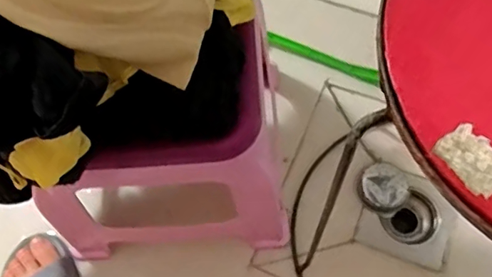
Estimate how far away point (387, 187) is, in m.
0.70
